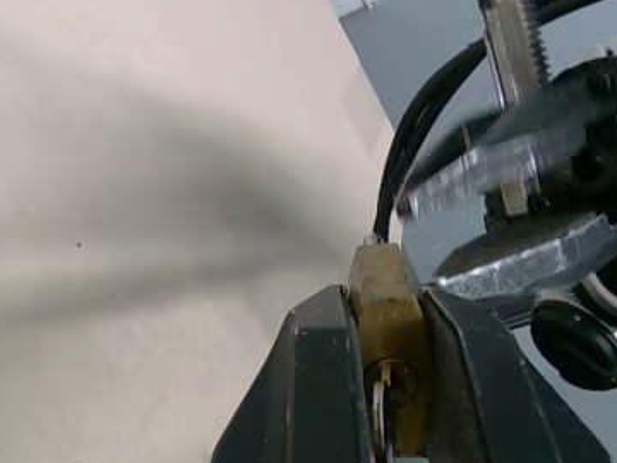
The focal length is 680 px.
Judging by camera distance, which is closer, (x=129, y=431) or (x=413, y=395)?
(x=413, y=395)

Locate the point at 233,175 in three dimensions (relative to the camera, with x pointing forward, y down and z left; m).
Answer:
(0.327, -0.026, 0.036)

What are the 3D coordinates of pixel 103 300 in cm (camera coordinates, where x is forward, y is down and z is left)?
(21.0, 2.2, 6.4)

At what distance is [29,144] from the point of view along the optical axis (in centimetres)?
21.2

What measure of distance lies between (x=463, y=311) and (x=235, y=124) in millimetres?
280

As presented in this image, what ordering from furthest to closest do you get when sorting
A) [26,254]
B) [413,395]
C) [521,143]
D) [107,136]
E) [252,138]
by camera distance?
[252,138]
[107,136]
[26,254]
[521,143]
[413,395]

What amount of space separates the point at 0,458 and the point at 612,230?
0.518 ft

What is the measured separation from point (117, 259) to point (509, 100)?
13.1 centimetres

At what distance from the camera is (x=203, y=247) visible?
276 millimetres

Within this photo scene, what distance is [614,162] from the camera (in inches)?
6.53

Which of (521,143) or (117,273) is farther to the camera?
(117,273)

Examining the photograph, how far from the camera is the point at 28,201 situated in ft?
0.66

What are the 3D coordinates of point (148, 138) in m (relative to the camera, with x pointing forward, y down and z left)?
(0.273, -0.037, 0.064)

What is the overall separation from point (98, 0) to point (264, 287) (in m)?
0.14

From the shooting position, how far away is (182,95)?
31.4 centimetres

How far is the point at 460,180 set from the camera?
0.399 ft

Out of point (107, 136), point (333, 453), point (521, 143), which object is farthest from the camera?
point (107, 136)

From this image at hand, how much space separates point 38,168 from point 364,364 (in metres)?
0.15

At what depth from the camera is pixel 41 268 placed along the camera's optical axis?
0.634 feet

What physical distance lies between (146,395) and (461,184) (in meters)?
0.13

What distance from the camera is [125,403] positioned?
0.666ft

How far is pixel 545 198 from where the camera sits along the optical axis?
0.574 ft

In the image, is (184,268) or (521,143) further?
(184,268)
